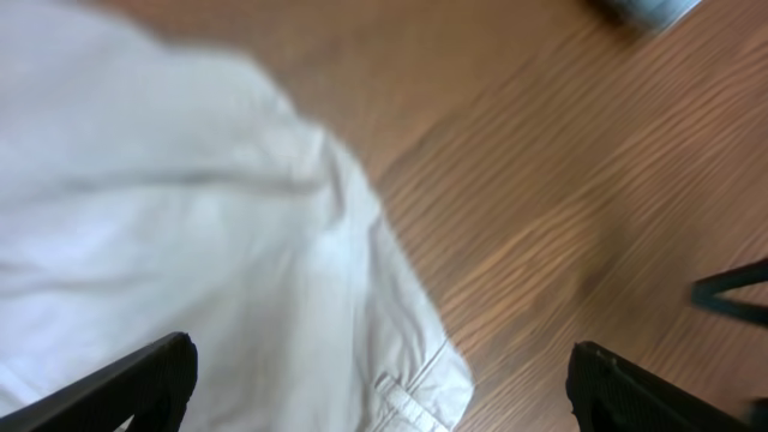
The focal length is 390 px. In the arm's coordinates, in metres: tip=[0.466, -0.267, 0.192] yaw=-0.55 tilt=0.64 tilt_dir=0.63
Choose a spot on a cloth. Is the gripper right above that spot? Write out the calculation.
Cloth: pixel (193, 221)
Going straight down, the gripper lands at: (309, 297)
Gap right in the image: about -0.081 m
Gap up in the image: about 0.052 m
Image right, in the arm's axes = (cos(yaw), sin(yaw)) = (cos(-0.55), sin(-0.55)) = (0.853, -0.523)
Image up, in the arm's axes = (-sin(yaw), cos(yaw)) = (0.523, 0.853)
Move = gap right * image right + gap up * image up = -0.081 * (0.853, -0.523) + 0.052 * (0.523, 0.853) = (-0.042, 0.087) m
Goal = tip + move = (0.466, -0.267) + (-0.042, 0.087) = (0.424, -0.180) m
Length of the move = sqrt((-0.042)^2 + 0.087^2) = 0.097 m
Lined up (within 0.02 m)? 0.097 >= 0.02, so no
